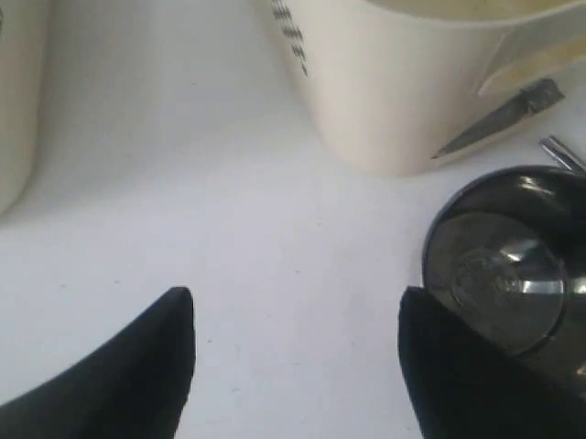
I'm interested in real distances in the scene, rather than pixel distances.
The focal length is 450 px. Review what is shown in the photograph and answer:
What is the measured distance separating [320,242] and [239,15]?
0.176 meters

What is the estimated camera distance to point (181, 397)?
10.8cm

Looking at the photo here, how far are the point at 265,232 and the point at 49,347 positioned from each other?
0.130 metres

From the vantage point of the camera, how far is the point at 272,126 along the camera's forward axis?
285mm

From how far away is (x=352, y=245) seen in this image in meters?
0.254

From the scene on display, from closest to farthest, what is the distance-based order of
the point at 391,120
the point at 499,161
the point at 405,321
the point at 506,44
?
the point at 405,321, the point at 506,44, the point at 391,120, the point at 499,161

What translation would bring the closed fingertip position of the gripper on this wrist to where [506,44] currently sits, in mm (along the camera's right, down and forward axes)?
(64, -79, 18)

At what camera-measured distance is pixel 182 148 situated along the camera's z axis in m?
0.283

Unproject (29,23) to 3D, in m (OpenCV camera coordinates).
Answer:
(-0.157, -0.106, 0.273)

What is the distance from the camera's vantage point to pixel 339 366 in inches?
9.08

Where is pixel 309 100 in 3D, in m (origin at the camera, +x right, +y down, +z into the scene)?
(0.010, -0.056, 0.252)

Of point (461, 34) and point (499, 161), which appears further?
point (499, 161)

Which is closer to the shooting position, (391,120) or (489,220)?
(391,120)

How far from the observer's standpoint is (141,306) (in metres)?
0.248

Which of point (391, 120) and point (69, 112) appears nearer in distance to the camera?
point (391, 120)

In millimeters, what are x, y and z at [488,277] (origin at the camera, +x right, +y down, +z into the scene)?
(105, 42, 241)

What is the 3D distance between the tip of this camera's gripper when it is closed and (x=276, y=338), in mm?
125

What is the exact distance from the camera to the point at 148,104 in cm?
29.7

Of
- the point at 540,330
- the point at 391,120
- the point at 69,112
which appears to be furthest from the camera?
the point at 69,112

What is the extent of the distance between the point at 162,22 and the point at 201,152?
0.111 m

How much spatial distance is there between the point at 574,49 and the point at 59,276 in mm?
273

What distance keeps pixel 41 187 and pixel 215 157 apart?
10.7 cm

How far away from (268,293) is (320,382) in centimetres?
5.3

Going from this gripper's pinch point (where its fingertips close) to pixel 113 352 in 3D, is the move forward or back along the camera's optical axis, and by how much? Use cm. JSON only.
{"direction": "back", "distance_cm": 3.6}

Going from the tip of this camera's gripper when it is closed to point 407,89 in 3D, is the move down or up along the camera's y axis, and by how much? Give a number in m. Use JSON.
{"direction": "up", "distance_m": 0.071}

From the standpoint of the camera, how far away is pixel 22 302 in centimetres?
25.2

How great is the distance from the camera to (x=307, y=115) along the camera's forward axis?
0.938 feet
